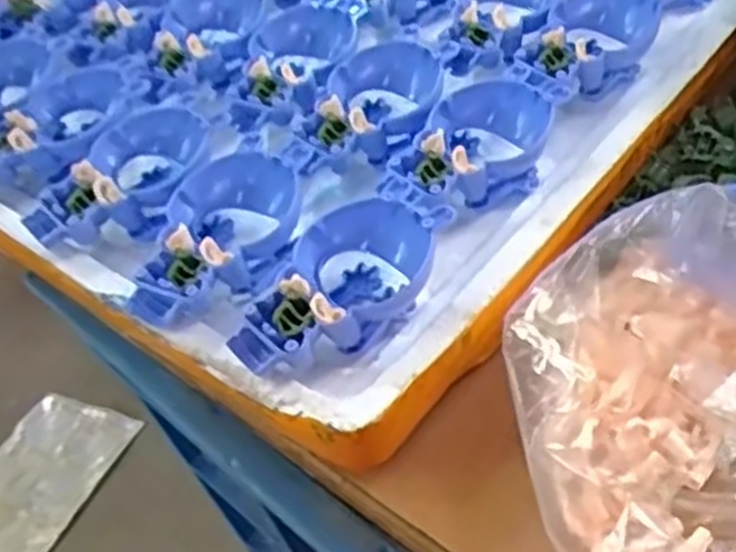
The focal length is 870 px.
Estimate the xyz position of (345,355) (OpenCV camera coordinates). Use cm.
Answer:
(-0.8, 3.4, 37.1)

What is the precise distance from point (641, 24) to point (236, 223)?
238 millimetres

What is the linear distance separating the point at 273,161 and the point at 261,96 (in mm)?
71

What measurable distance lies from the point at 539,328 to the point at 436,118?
0.496ft

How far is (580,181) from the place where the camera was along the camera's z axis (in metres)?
0.405

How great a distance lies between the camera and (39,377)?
3.450 ft

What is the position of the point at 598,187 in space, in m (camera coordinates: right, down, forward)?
(0.111, -0.042, 0.404)

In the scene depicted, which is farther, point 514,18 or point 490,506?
point 514,18

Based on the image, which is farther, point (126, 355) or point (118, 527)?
point (118, 527)

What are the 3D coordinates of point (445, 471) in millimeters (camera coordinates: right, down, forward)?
(33, 82, 359)

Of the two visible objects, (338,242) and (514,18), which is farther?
(514,18)

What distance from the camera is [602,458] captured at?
33.5 centimetres

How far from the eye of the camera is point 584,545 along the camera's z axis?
0.308 meters

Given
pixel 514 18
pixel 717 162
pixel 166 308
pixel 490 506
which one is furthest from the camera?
pixel 514 18

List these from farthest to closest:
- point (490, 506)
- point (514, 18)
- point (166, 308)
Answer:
point (514, 18) > point (166, 308) > point (490, 506)

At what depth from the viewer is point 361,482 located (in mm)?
370

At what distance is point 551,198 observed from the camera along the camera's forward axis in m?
0.407

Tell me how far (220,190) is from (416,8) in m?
0.192

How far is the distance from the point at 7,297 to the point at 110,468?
285 mm

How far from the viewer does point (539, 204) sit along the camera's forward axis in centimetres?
40.9

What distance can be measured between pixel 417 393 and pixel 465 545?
0.208 ft

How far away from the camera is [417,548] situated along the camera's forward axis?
1.165 feet

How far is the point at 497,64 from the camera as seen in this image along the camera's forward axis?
47.7 centimetres
